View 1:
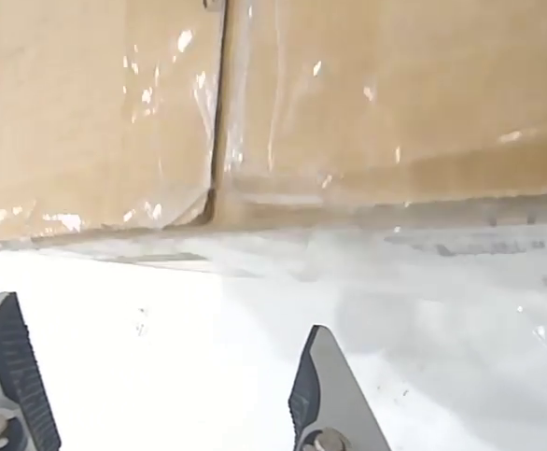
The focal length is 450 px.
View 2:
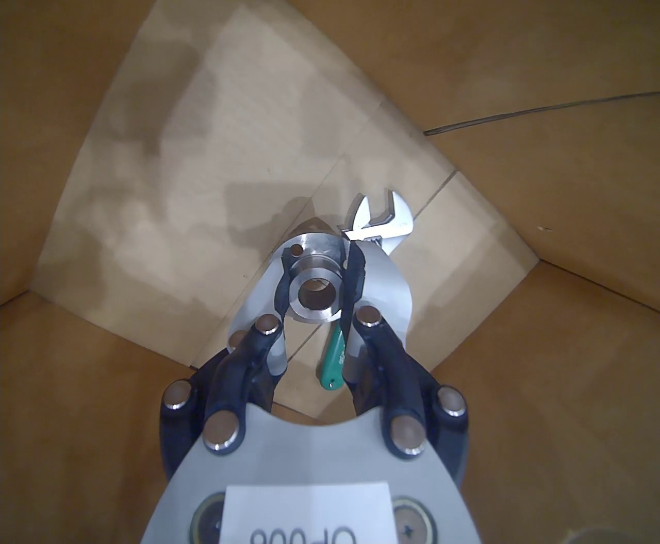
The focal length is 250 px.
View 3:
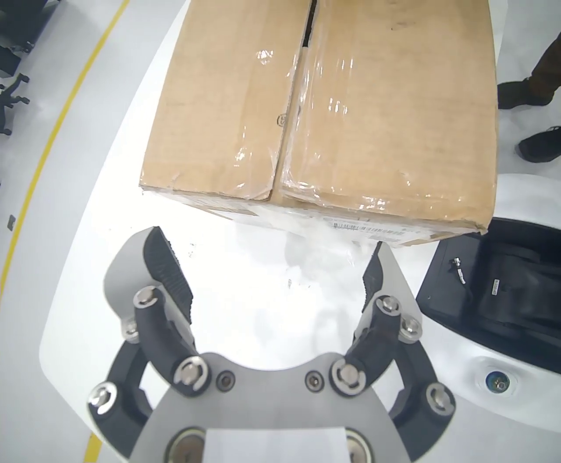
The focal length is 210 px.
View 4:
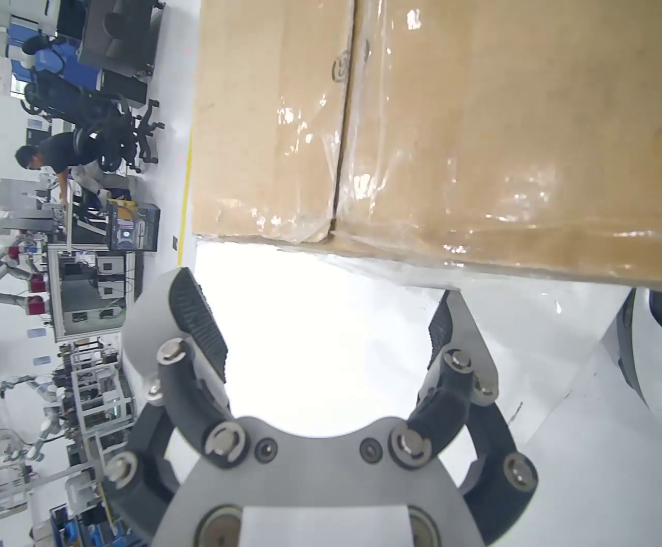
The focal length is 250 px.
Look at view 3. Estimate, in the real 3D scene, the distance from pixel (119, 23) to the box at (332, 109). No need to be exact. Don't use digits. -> Two hundred forty-eight centimetres
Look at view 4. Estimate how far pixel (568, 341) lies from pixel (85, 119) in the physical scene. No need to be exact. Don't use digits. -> Three hundred twenty-eight centimetres
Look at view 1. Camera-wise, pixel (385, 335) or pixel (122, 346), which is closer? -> Pixel (385, 335)
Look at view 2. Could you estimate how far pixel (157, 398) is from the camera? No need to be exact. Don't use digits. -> Fifteen centimetres
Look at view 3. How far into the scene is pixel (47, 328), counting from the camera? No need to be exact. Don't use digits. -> Forty-three centimetres
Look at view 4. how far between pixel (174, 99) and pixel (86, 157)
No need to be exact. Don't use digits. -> One hundred nine centimetres
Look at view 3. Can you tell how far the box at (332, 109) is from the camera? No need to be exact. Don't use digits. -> Fourteen centimetres
